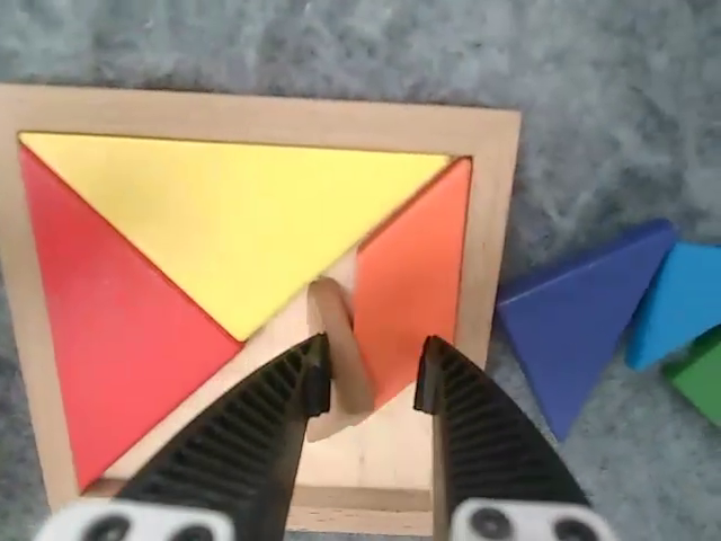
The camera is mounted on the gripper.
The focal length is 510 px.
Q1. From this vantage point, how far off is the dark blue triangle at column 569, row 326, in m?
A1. roughly 0.132 m

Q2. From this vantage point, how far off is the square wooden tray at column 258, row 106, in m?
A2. roughly 0.116 m

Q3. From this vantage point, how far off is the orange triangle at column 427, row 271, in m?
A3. roughly 0.128 m

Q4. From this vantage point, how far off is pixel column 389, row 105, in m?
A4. roughly 0.116 m

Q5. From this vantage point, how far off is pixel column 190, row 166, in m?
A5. roughly 0.120 m

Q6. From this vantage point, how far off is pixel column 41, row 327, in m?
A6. roughly 0.134 m

